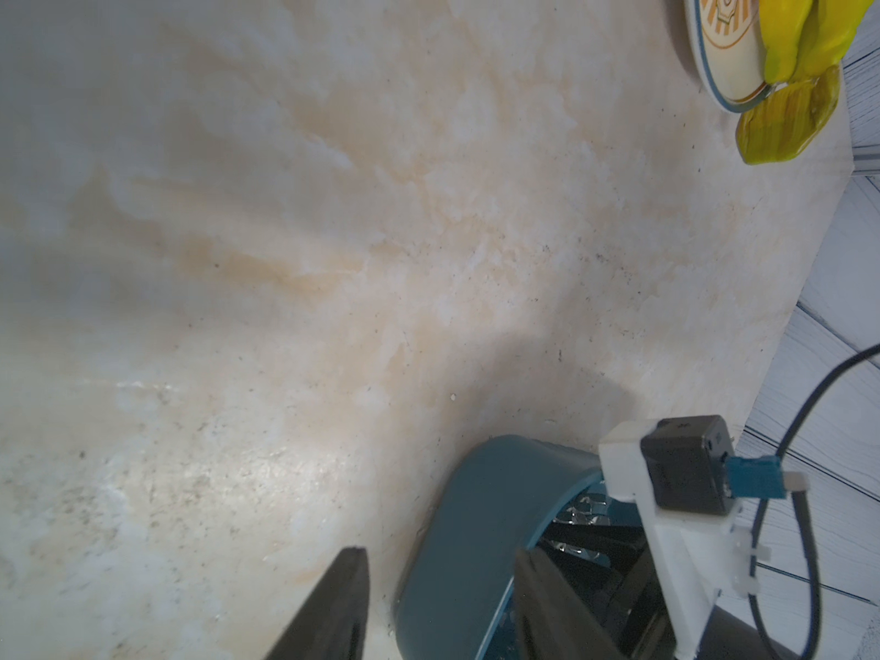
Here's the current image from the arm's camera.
The round plate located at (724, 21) lies roughly 332 millimetres from the fingertips.
